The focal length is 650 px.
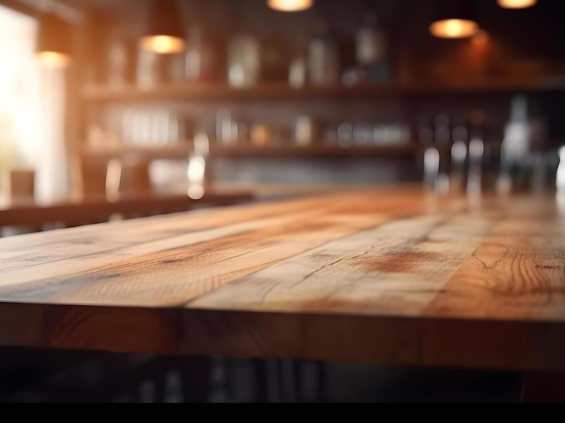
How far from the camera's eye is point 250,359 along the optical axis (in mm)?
1795

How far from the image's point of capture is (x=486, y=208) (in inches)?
76.8

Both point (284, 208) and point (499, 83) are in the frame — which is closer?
point (284, 208)

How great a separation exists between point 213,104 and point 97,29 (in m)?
1.31

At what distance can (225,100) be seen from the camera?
223 inches

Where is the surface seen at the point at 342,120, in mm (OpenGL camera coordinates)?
(498, 758, -5412)

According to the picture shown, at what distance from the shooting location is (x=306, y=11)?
213 inches

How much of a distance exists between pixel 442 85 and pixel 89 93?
10.0ft

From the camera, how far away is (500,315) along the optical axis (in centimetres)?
51

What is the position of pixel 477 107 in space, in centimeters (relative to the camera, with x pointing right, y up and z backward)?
(153, 82, -515)

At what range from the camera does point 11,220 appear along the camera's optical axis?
200cm

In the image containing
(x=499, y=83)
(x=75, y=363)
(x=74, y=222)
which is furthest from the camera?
(x=499, y=83)

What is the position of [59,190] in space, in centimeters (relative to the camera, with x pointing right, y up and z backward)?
(-201, 19, -585)

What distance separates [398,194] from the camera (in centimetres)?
319

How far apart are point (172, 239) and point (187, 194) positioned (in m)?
2.09

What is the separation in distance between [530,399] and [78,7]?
5.77 m

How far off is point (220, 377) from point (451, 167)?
332cm

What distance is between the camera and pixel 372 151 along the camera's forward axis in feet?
16.7

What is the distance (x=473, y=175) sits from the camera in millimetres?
3702

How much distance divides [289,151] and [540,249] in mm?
4442

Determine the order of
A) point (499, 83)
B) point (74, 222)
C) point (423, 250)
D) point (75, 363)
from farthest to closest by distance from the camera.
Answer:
point (499, 83)
point (74, 222)
point (75, 363)
point (423, 250)

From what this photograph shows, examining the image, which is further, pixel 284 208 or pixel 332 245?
pixel 284 208

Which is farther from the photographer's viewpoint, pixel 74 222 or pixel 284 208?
pixel 74 222
